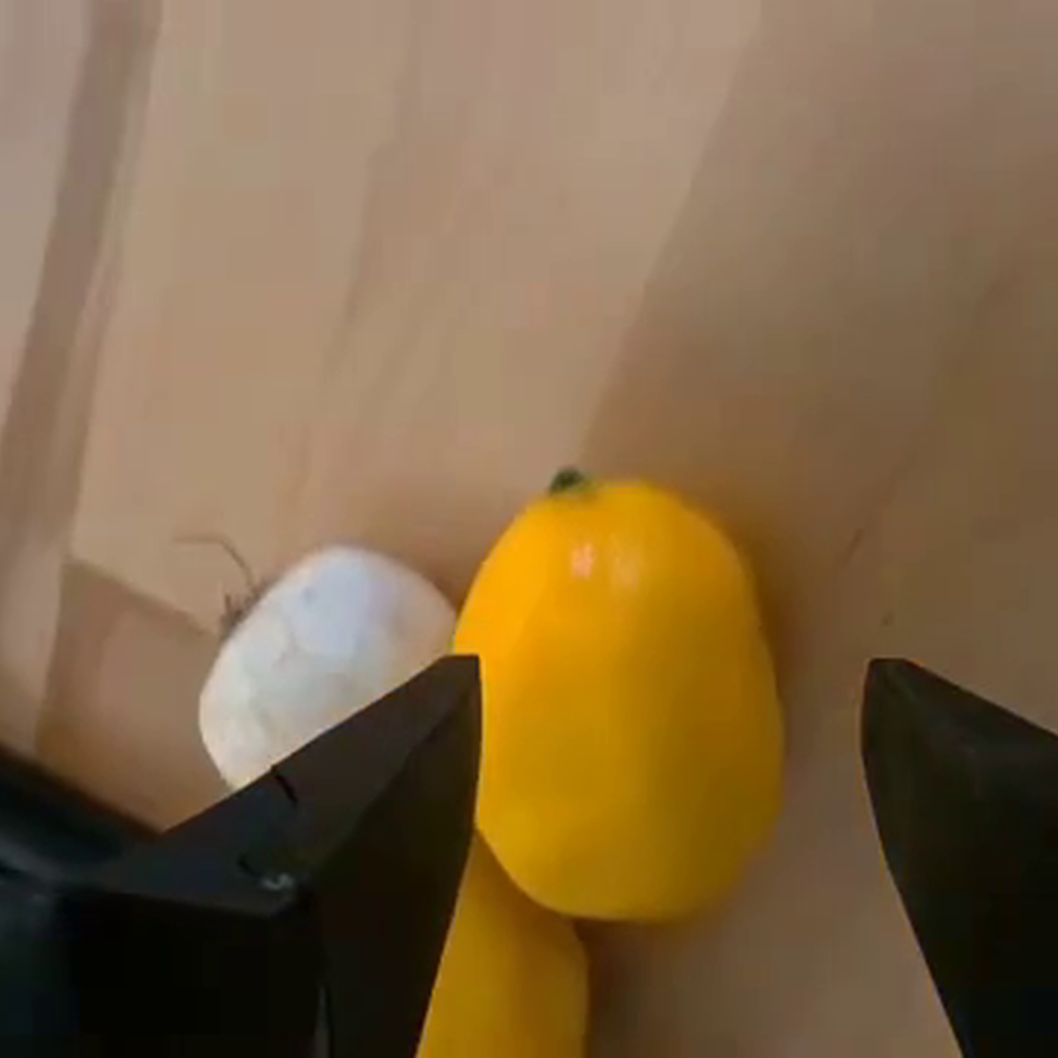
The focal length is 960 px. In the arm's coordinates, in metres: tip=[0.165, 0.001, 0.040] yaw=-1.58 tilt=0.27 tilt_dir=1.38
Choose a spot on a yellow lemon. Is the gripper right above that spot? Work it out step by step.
Yellow lemon: pixel (618, 700)
Where the gripper would land: (682, 614)
Gap right in the picture ≈ -0.008 m
Gap up in the picture ≈ -0.011 m
Picture right, in the arm's axes = (cos(yaw), sin(yaw)) = (cos(-1.58), sin(-1.58)) = (-0.009, -1.000)
Picture up, in the arm's axes = (-sin(yaw), cos(yaw)) = (1.000, -0.009)
Move = gap right × picture right + gap up × picture up = -0.008 × (-0.009, -1.000) + (-0.011) × (1.000, -0.009) = (-0.011, 0.008) m
New position = tip + move = (0.165, 0.001) + (-0.011, 0.008) = (0.154, 0.009) m
Distance to move = √((-0.011)² + 0.008²) = 0.014 m
Lined up (within 0.02 m)? 0.014 < 0.02, so yes
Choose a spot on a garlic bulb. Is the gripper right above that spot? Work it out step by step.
Garlic bulb: pixel (324, 662)
Where the gripper would land: (682, 614)
Gap right in the picture ≈ -0.060 m
Gap up in the picture ≈ -0.016 m
Picture right, in the arm's axes = (cos(yaw), sin(yaw)) = (cos(-1.58), sin(-1.58)) = (-0.009, -1.000)
Picture up, in the arm's axes = (-sin(yaw), cos(yaw)) = (1.000, -0.009)
Move = gap right × picture right + gap up × picture up = -0.060 × (-0.009, -1.000) + (-0.016) × (1.000, -0.009) = (-0.015, 0.060) m
New position = tip + move = (0.165, 0.001) + (-0.015, 0.060) = (0.150, 0.061) m
Distance to move = √((-0.015)² + 0.060²) = 0.062 m
Lined up (within 0.02 m)? 0.062 ≥ 0.02, so no
